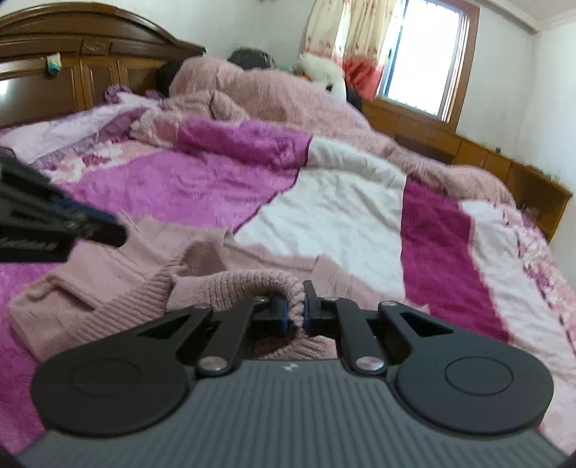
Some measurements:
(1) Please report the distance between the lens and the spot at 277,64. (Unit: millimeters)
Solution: 2447 mm
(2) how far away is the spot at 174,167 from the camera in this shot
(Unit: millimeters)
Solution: 629 mm
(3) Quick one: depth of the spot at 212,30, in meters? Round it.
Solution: 1.81 m
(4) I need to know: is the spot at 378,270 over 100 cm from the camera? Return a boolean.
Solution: false
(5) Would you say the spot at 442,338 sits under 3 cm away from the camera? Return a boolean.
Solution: false
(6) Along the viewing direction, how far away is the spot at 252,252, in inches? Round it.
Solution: 15 in
